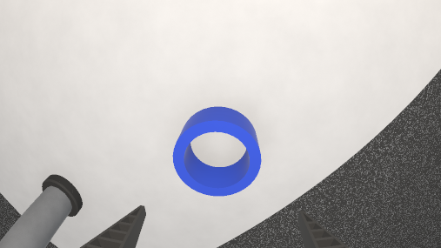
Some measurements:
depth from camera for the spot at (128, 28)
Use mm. approx. 255 mm
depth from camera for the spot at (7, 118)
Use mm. approx. 315 mm
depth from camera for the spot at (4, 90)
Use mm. approx. 293 mm
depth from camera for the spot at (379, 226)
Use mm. approx. 1547 mm
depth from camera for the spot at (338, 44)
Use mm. approx. 251 mm
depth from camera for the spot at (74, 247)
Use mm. approx. 441 mm
